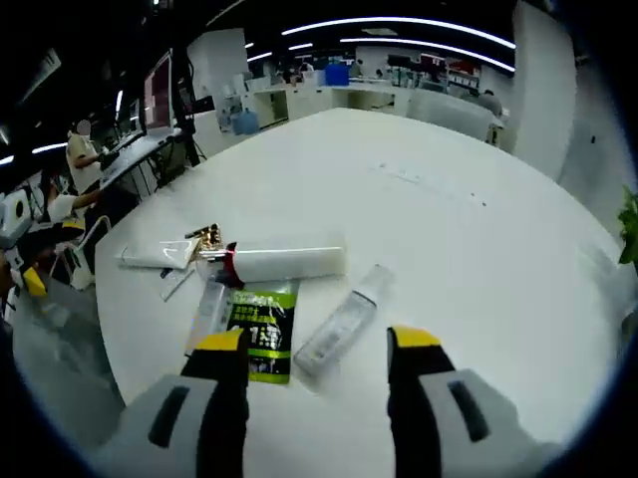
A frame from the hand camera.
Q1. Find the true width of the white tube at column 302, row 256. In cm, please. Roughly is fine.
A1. 4 centimetres.

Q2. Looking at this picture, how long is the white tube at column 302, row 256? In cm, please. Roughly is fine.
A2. 11 centimetres.

